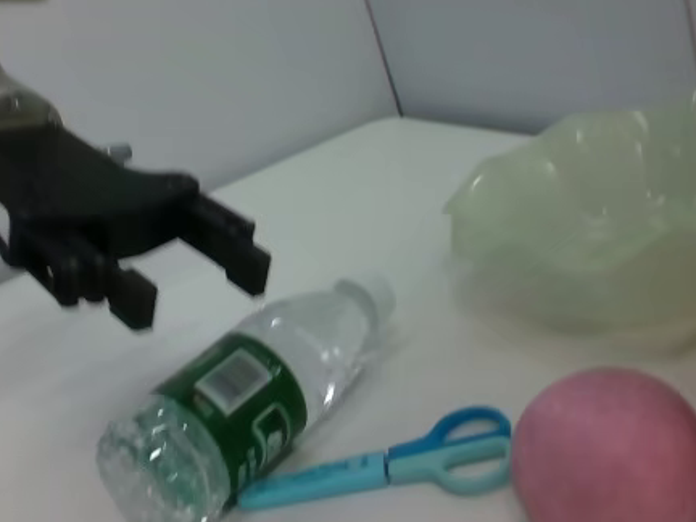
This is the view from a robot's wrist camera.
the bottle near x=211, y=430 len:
180 mm
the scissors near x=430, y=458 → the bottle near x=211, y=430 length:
94 mm
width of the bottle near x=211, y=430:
57 mm
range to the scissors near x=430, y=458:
419 mm
